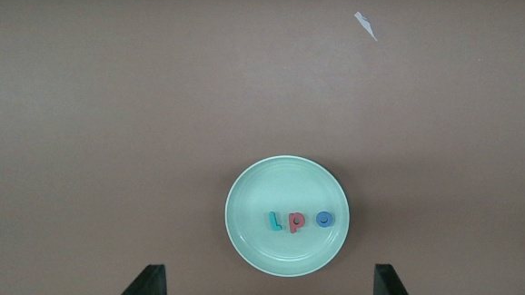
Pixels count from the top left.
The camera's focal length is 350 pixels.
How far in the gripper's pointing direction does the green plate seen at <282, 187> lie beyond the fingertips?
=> 406 mm
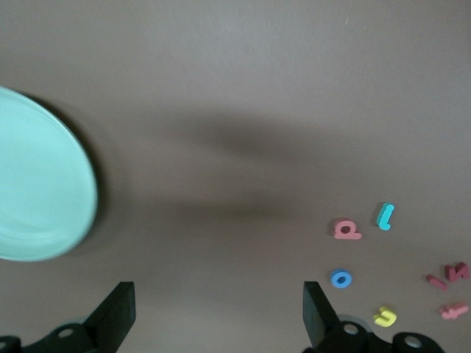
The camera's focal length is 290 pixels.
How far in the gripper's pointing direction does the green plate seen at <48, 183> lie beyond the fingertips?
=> 166 mm
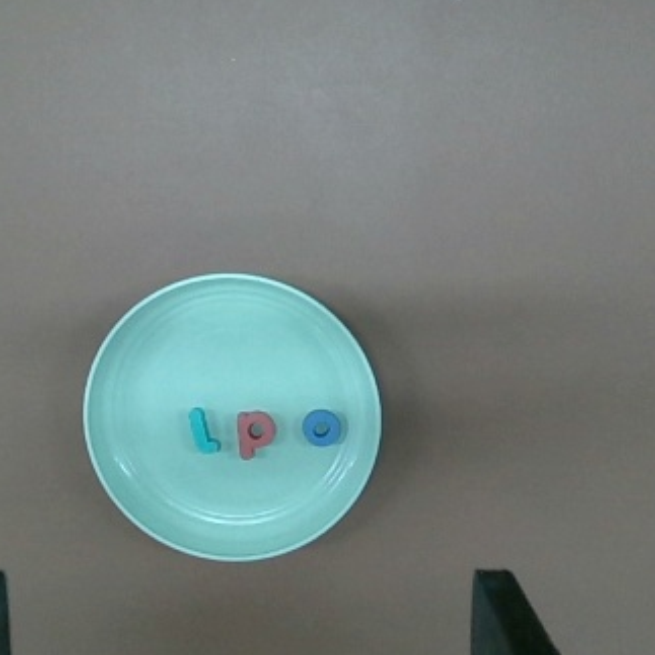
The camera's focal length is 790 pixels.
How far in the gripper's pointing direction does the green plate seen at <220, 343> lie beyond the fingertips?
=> 370 mm
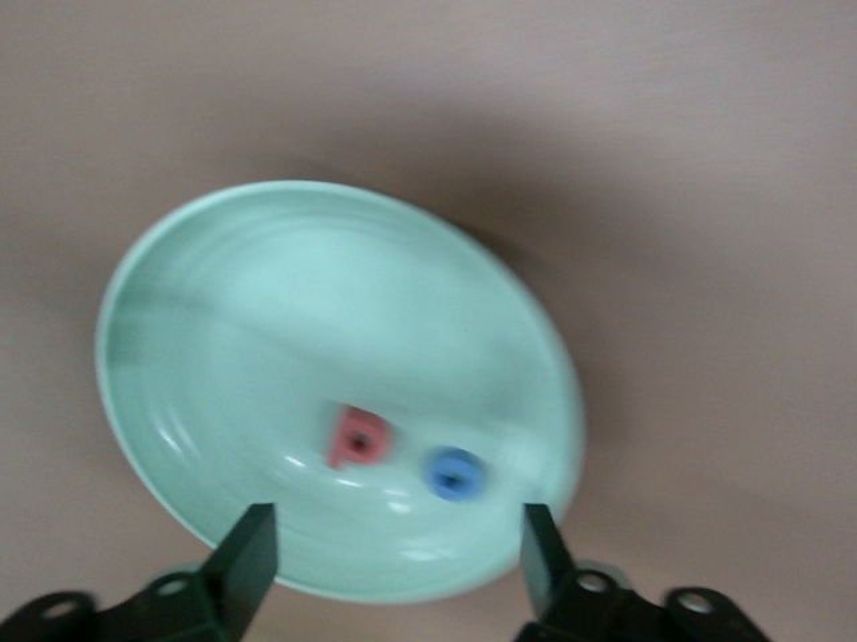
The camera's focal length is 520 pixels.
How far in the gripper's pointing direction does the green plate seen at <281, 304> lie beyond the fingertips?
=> 55 mm
